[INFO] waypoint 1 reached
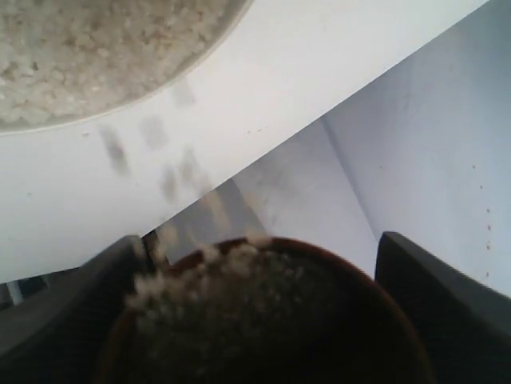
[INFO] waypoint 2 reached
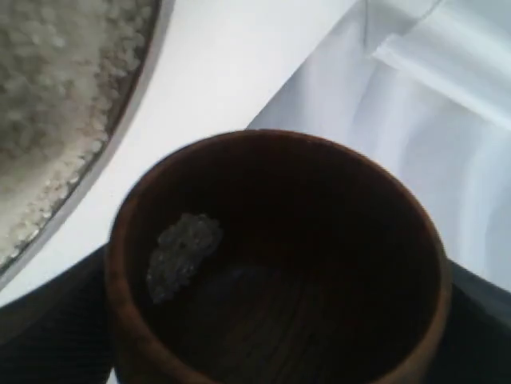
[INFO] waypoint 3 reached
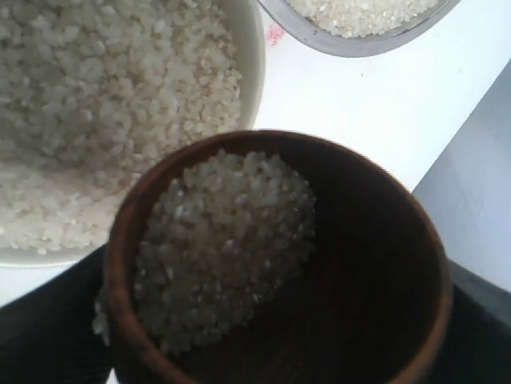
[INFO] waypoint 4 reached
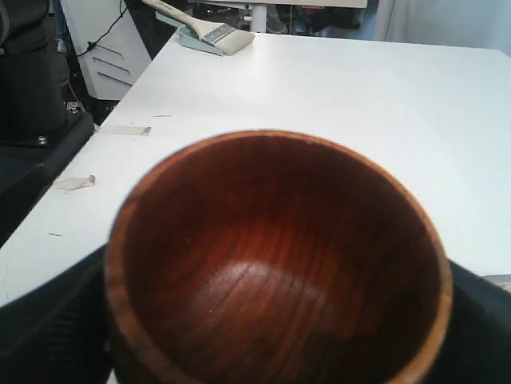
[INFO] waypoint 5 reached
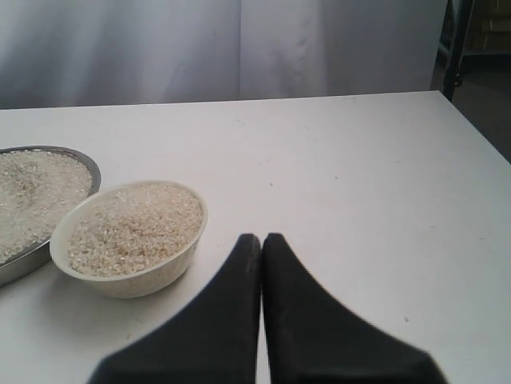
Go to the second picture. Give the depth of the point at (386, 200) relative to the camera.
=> The point at (386, 200) sits about 4.1 inches away.
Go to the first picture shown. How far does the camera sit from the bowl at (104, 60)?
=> I'd estimate 5.0 inches.
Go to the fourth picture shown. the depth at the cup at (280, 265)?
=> The cup at (280, 265) sits about 5.1 inches away.
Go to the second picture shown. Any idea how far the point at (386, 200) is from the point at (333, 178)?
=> Best guess: 0.6 inches.
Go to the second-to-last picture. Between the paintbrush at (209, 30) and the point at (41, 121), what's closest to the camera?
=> The point at (41, 121) is closer.
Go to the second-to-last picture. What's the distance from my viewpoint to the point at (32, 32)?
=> Estimated at 14.3 inches.
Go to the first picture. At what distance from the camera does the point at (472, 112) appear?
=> Close to 22.8 inches.
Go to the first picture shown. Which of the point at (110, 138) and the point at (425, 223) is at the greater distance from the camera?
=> The point at (425, 223).
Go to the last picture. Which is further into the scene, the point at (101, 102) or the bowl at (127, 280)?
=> I think the point at (101, 102).
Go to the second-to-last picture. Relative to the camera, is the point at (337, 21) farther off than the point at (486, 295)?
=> Yep.
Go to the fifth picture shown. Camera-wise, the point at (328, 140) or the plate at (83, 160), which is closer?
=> The plate at (83, 160) is in front.
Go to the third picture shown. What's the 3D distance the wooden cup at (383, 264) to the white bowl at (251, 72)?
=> ~3.4 inches
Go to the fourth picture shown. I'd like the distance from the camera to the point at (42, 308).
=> That's 2.9 inches.
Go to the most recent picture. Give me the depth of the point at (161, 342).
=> 2.5 inches or so.
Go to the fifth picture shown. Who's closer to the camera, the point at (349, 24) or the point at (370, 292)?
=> The nearer one is the point at (370, 292).
